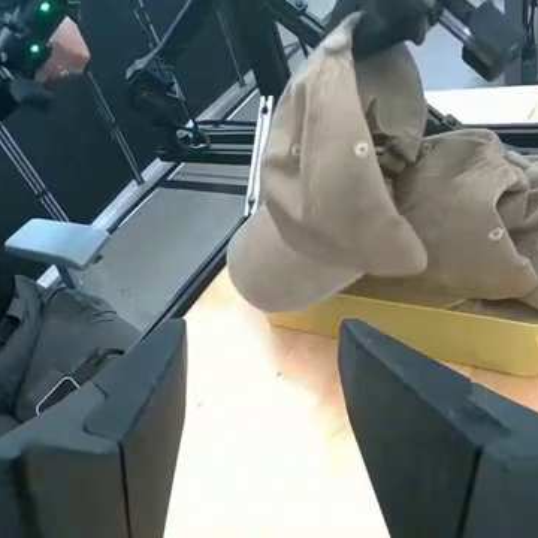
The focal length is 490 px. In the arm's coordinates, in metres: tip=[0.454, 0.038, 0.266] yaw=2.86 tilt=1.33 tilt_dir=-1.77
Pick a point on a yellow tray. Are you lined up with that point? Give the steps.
Yellow tray: pixel (437, 332)
Spot straight below the gripper: below the image
Error right in the image ≈ 0.100 m
Error up in the image ≈ 0.184 m
Image right, in the arm's axes = (cos(yaw), sin(yaw)) = (cos(2.86), sin(2.86)) = (-0.961, 0.278)
Image up, in the arm's axes = (-sin(yaw), cos(yaw)) = (-0.278, -0.961)
Move = error right × image right + error up × image up = 0.100 × (-0.961, 0.278) + 0.184 × (-0.278, -0.961) = (-0.147, -0.149) m
New position = tip + move = (0.454, 0.038) + (-0.147, -0.149) = (0.307, -0.111) m
Distance to move = √((-0.147)² + (-0.149)²) = 0.209 m
Lined up (within 0.02 m)? 0.209 ≥ 0.02, so no
